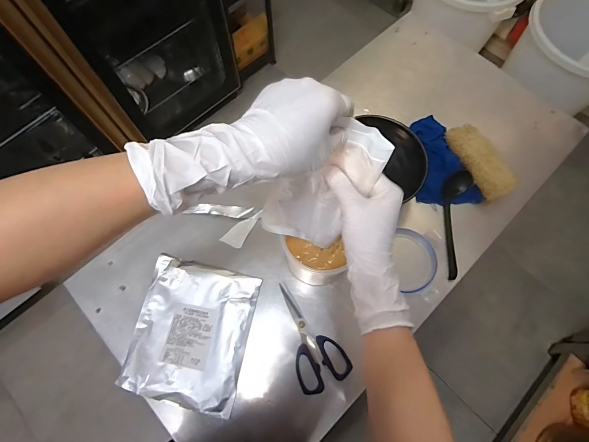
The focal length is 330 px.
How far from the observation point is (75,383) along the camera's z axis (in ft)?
4.565

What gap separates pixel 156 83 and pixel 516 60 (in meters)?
1.573

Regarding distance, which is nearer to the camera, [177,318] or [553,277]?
[177,318]

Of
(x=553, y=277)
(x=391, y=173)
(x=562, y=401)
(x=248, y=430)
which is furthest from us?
(x=553, y=277)

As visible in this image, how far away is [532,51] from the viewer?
1.248 m

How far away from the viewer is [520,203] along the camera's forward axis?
662 mm

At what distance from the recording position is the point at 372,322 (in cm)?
31.7

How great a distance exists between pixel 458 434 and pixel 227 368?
44.65 inches

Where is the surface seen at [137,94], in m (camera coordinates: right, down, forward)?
(-0.674, -0.544, 1.419)

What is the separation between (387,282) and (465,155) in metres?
0.462

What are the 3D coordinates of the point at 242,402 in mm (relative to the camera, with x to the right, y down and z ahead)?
(-86, 302, 548)

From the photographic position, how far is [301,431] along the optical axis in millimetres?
532

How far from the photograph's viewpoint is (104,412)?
4.508 feet

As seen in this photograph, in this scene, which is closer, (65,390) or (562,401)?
(562,401)

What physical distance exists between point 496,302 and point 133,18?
6.225ft

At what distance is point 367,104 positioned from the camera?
0.738m

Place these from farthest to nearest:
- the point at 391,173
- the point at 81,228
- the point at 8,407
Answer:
the point at 8,407, the point at 391,173, the point at 81,228

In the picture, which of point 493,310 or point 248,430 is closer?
point 248,430

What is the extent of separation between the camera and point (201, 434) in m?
0.530

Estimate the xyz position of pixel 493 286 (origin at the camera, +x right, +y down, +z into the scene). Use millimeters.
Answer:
(861, 284, 1427)

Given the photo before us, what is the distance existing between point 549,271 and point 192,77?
186.6cm

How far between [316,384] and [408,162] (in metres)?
0.422

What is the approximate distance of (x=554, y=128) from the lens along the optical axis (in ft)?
2.359
